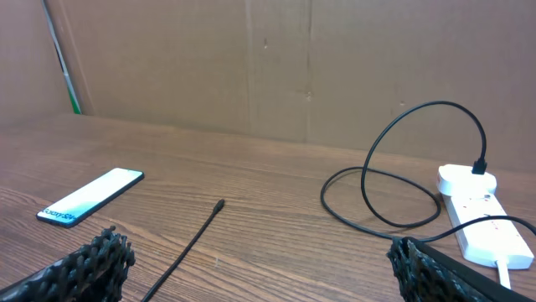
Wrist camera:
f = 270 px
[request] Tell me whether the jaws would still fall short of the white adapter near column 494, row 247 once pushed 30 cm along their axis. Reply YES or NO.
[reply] NO.
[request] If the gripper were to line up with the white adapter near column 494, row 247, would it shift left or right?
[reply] Should be right.
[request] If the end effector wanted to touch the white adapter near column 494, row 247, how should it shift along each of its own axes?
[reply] Shift 26.1 cm right, 15.8 cm down and 16.5 cm forward.
